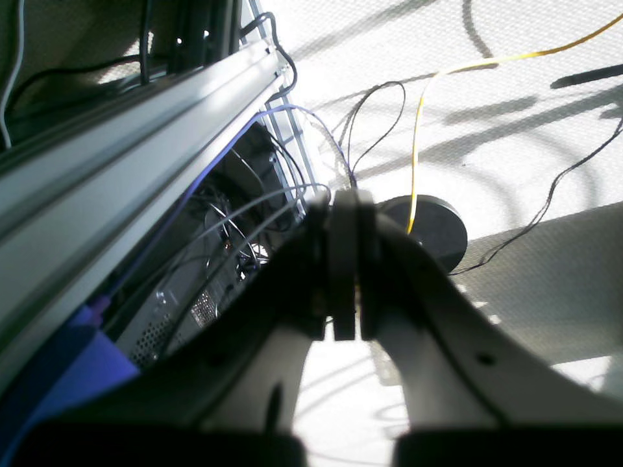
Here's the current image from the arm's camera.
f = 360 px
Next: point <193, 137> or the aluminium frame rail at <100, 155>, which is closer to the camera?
the aluminium frame rail at <100, 155>
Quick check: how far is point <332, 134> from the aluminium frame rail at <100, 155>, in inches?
18.7 inches
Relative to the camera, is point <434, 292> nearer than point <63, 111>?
yes
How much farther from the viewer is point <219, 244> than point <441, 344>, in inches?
24.4 inches
